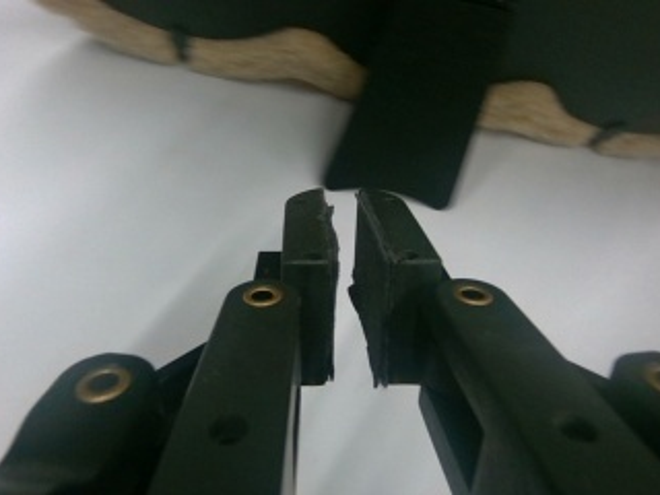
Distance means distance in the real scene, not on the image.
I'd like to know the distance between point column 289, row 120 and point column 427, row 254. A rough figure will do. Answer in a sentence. They're about 12 centimeters apart.
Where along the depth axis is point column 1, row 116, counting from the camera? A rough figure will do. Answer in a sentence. Point column 1, row 116 sits about 16 centimeters away.
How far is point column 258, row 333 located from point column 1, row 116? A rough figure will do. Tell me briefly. 15 centimeters or so.
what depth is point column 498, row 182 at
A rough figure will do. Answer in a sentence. It's about 19 centimeters away.
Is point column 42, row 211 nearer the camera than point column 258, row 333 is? No.
